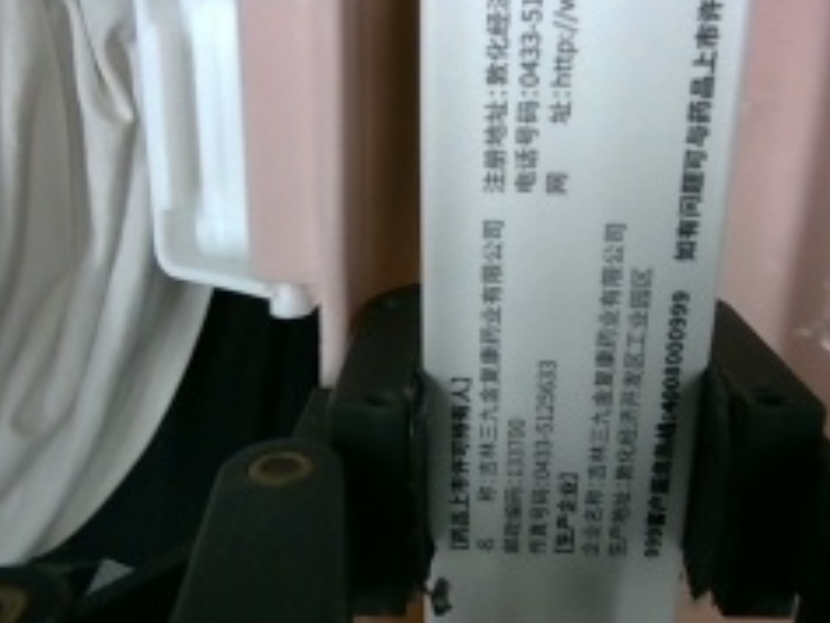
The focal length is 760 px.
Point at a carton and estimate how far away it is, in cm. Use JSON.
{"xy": [572, 141], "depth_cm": 6.4}
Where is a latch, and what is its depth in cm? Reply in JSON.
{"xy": [211, 124], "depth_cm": 10.8}
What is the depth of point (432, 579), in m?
0.083
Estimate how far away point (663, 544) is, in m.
0.079
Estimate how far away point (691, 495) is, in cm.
7.7
